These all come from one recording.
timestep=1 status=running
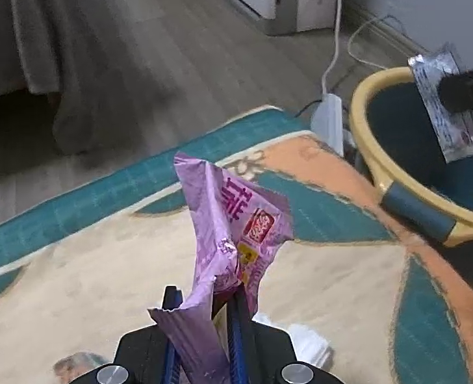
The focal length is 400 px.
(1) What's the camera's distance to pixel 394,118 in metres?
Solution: roughly 0.470m
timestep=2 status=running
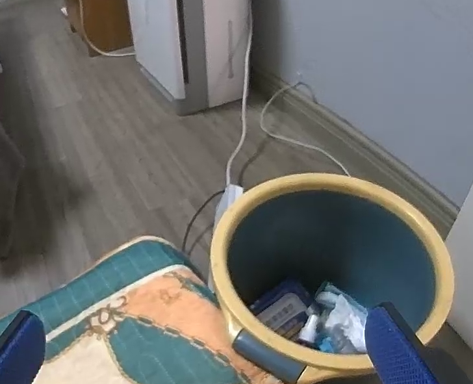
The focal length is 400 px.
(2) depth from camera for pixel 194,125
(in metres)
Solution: roughly 1.073m
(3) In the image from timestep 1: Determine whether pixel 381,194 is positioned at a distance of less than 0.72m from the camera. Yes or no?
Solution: yes
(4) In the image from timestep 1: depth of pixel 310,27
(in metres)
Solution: roughly 1.087m
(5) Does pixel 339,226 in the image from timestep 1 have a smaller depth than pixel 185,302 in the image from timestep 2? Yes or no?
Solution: yes
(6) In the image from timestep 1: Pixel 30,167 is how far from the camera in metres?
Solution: roughly 0.726m
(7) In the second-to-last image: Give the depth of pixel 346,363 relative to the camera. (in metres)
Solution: roughly 0.252m
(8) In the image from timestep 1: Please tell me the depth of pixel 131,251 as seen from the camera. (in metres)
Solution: roughly 0.319m
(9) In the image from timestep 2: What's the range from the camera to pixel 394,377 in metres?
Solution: roughly 0.089m
